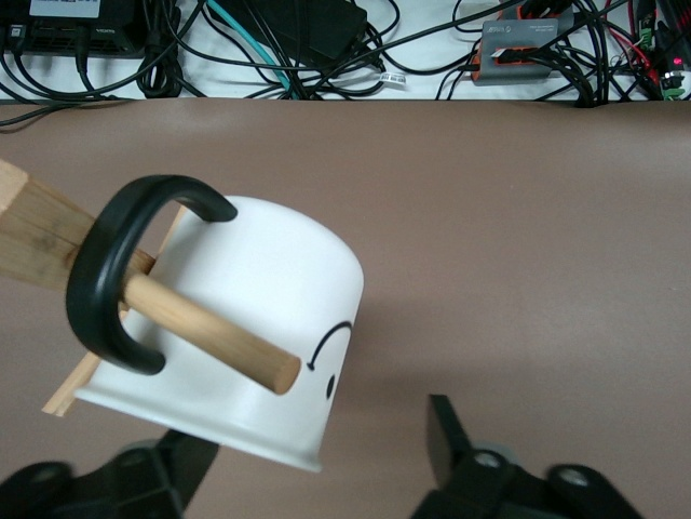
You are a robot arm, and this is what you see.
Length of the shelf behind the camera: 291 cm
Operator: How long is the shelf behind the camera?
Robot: 291 cm
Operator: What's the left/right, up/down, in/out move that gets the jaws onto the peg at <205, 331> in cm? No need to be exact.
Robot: Left 2cm, up 5cm, back 6cm.
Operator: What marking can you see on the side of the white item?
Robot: It has simple black face-like markings, with a curved line and a dark oval.
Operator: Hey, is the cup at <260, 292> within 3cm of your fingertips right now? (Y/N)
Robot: N.
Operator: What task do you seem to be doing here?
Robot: It looks like hanging a mug on a wooden rack or taking it off.
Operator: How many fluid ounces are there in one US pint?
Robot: 16 fluid ounces
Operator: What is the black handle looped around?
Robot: A wooden peg
